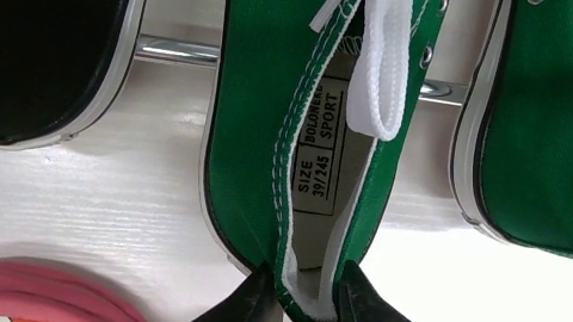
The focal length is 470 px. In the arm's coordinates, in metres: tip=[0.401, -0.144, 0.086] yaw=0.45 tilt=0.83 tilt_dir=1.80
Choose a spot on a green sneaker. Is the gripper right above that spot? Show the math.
Green sneaker: pixel (259, 103)
Going straight down, the gripper lands at: (309, 267)
Gap right in the picture ≈ -0.015 m
Gap up in the picture ≈ 0.049 m
Picture right, in the arm's axes = (cos(yaw), sin(yaw)) = (cos(0.45), sin(0.45)) = (0.900, 0.435)
Picture up, in the arm's axes = (-sin(yaw), cos(yaw)) = (-0.435, 0.900)
Move = gap right · picture right + gap up · picture up = -0.015 · (0.900, 0.435) + 0.049 · (-0.435, 0.900) = (-0.035, 0.038) m
New position = tip + move = (0.401, -0.144) + (-0.035, 0.038) = (0.366, -0.106) m
Distance to move = √((-0.035)² + 0.038²) = 0.052 m
Lined up (within 0.02 m)? 0.052 ≥ 0.02, so no
